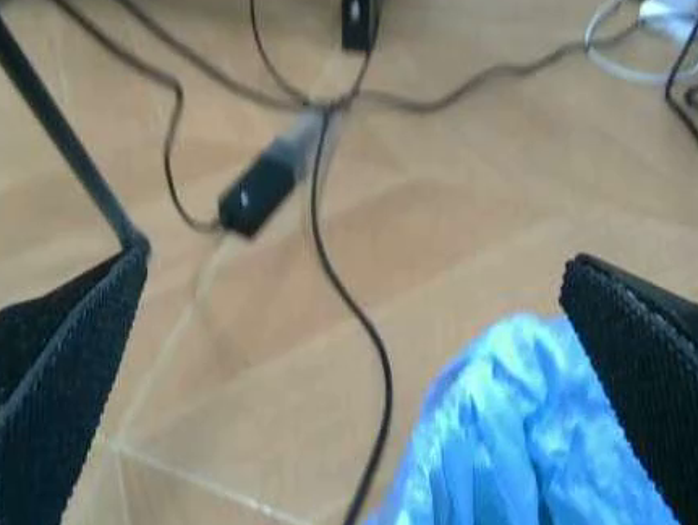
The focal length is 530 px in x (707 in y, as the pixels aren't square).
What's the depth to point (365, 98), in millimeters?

From the lens, point (365, 98) is about 838mm away.

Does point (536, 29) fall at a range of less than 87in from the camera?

Yep.

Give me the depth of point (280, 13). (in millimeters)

Point (280, 13) appears at a camera distance of 1055mm.

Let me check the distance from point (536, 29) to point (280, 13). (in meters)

The distance separating point (536, 29) and point (280, 13) is roughly 0.486m.

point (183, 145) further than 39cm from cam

Yep.

